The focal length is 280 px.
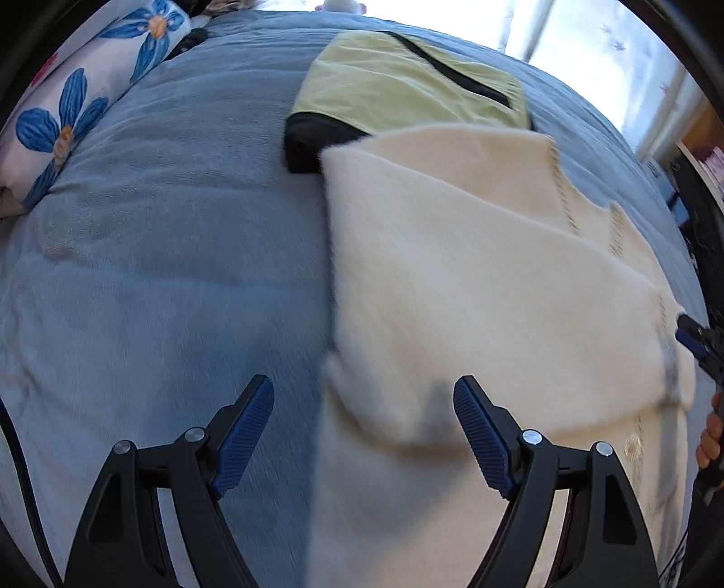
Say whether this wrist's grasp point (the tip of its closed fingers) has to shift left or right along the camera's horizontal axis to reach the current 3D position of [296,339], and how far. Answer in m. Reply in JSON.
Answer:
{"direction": "left", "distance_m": 0.036}

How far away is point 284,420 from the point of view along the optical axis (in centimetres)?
13.7

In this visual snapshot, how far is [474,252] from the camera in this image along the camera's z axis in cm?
17.8

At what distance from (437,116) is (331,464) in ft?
0.968

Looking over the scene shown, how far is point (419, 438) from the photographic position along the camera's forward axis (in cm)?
12.9

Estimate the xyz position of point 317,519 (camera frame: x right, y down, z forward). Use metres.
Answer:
(-0.022, 0.111, 0.114)

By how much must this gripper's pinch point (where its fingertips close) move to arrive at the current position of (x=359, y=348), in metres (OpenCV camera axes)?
(0.000, -0.014, 0.007)

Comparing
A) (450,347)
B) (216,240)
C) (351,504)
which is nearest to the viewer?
(351,504)

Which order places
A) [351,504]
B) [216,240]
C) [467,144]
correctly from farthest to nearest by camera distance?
1. [467,144]
2. [216,240]
3. [351,504]

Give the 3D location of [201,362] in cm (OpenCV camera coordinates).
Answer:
(-9.2, 3.2, 14.0)

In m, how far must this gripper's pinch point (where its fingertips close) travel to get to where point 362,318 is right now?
0.033

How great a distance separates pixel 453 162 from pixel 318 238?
126 mm

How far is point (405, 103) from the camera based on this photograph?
0.215 metres

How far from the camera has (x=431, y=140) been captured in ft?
0.643

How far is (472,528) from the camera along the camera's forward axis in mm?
111

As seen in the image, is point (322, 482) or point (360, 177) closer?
point (322, 482)

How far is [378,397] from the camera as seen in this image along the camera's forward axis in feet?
0.431

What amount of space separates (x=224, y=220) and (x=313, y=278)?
8.4 cm

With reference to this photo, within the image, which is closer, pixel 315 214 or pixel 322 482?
pixel 322 482

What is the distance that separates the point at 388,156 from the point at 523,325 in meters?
0.156

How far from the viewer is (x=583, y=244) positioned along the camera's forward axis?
196mm

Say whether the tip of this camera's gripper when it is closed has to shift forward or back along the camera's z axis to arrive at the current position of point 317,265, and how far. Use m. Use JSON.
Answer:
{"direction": "forward", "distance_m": 0.046}

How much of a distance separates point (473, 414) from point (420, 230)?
4.83 inches

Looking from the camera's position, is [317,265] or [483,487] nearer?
[483,487]

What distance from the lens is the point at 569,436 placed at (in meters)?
0.139

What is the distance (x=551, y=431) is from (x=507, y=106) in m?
0.356

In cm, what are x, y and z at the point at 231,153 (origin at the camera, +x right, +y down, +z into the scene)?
(-11.9, -14.2, 20.8)
